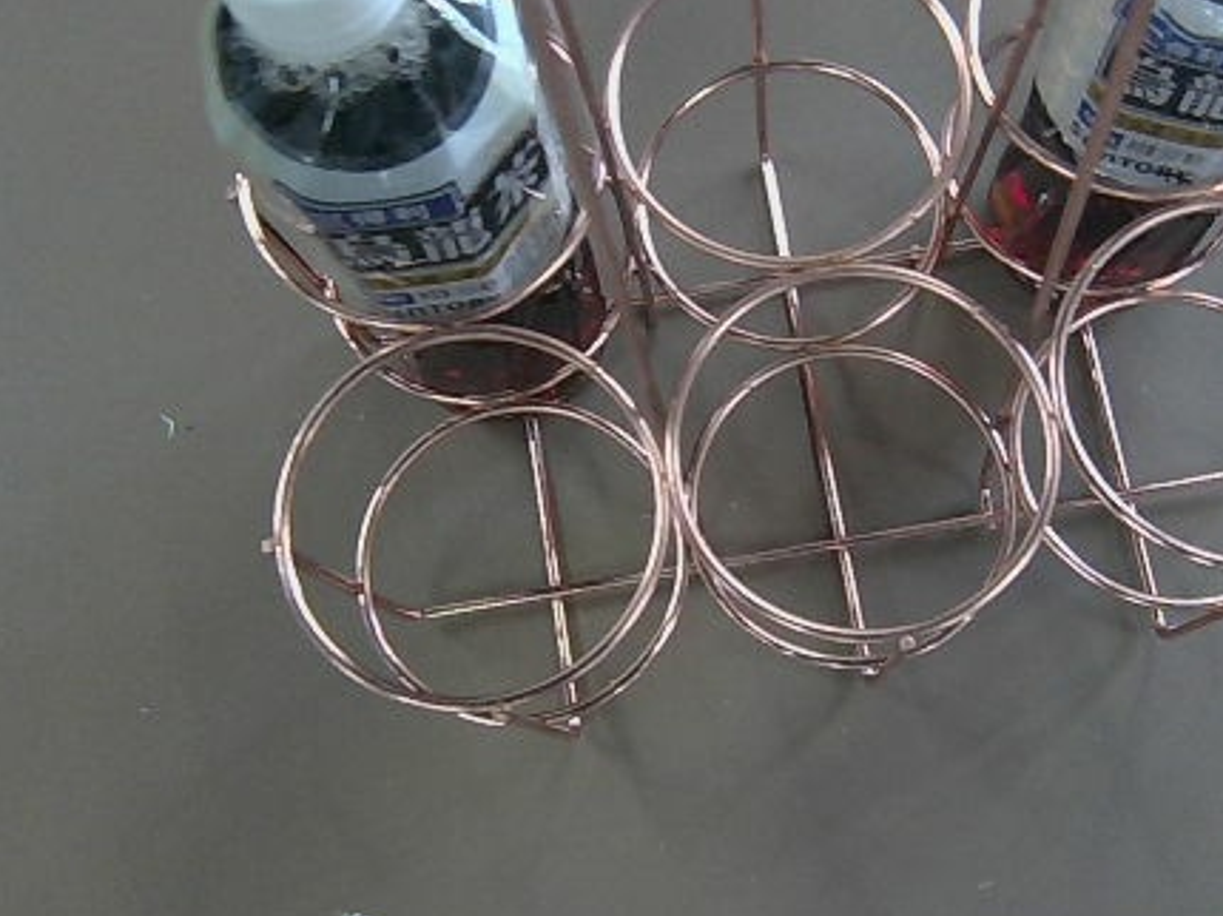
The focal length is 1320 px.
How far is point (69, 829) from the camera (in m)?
0.39
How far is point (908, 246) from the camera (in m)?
0.42
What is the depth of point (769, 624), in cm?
39.6
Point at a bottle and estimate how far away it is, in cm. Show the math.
Pixel: (368, 61)
Edge pixels: (232, 153), (531, 60)
Span in the image = √((531 − 232)² + (153 − 60)²) = 313 px
Real span ≈ 5.7 cm
Distance = focal length × real span / span in the image = 1320 × 5.7 / 313 = 24.0 cm
